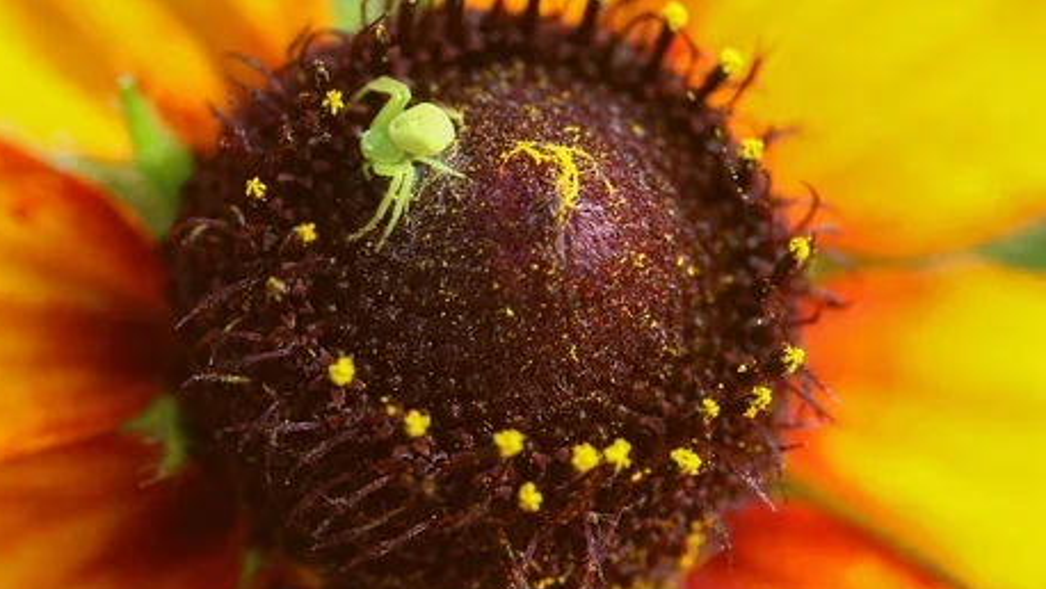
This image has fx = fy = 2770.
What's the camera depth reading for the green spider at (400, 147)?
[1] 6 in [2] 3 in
[2] 3 in
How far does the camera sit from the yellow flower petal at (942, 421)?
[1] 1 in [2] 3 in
[2] 3 in
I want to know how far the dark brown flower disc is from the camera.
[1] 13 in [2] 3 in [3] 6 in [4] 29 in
[2] 3 in
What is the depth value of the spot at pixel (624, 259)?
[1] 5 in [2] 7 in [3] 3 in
[3] 3 in
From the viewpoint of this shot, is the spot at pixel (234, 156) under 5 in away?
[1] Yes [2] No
[1] Yes
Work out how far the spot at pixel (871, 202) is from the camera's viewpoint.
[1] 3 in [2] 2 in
[1] 3 in
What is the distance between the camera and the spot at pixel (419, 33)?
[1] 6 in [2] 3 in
[2] 3 in
